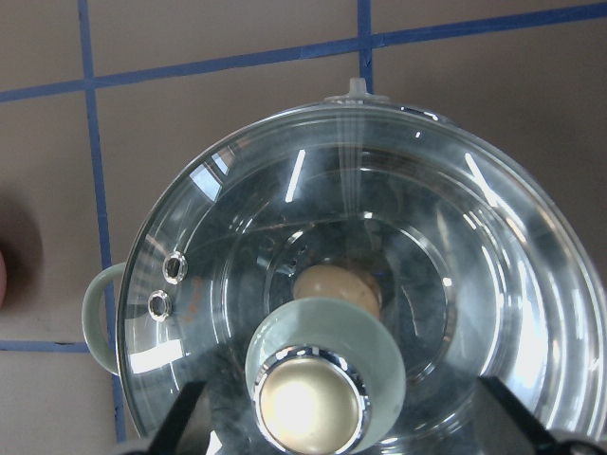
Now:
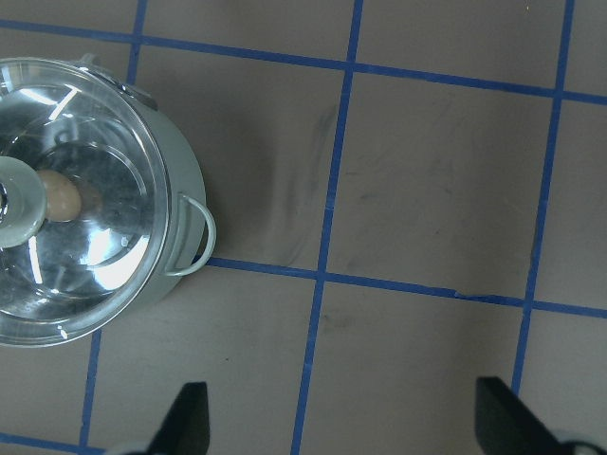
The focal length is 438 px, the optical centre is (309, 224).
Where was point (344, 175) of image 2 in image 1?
out of view
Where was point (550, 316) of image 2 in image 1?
out of view
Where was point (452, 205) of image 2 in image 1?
out of view
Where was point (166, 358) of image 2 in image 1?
out of view
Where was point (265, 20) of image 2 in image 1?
out of view
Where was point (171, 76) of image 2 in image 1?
[426, 84]
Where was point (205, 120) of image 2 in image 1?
[493, 138]
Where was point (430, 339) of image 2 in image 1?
out of view
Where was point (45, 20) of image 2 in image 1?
[233, 51]
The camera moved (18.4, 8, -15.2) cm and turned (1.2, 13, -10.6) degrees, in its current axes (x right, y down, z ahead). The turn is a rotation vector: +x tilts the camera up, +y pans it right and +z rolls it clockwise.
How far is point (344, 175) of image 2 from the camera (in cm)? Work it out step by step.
Same point in image 1: out of view, so can't triangulate
Estimated depth ≈ 49.4 cm
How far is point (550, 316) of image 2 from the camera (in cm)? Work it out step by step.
Same point in image 1: out of view, so can't triangulate
Estimated depth ≈ 49.6 cm
